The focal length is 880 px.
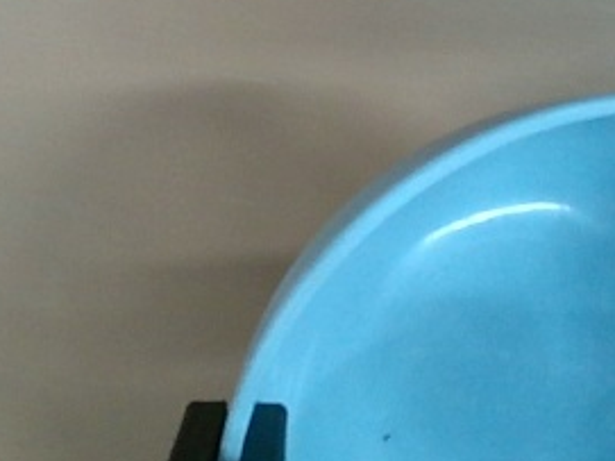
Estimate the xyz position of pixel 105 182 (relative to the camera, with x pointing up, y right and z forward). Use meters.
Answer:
(0.012, -0.051, 0.221)

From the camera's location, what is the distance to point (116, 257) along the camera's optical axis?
0.23 m

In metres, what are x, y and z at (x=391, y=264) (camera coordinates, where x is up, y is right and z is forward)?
(-0.007, 0.017, 0.180)

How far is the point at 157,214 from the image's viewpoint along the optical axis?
0.741 feet

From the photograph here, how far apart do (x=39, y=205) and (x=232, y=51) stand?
62mm

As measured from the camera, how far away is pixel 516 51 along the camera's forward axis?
0.750 ft

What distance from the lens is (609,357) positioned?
0.625ft

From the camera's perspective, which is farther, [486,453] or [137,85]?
[137,85]

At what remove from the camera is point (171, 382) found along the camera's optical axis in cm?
23.9

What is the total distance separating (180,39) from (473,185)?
85 millimetres

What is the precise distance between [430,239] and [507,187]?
1.9 cm

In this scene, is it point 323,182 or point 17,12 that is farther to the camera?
point 323,182

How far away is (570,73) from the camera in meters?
0.23

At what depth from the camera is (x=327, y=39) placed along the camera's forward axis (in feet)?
0.72

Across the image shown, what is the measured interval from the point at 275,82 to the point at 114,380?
0.09 metres

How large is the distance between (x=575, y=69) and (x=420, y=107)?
43mm

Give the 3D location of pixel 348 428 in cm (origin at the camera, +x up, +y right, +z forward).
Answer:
(-4.0, 0.8, 18.6)

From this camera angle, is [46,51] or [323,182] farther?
[323,182]

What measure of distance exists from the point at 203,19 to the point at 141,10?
15 millimetres

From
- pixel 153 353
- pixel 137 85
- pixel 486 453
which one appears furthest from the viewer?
pixel 153 353

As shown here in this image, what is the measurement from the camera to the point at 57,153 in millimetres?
217

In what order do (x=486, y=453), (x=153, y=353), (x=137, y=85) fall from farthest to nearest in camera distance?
(x=153, y=353)
(x=137, y=85)
(x=486, y=453)

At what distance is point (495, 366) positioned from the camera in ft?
0.62
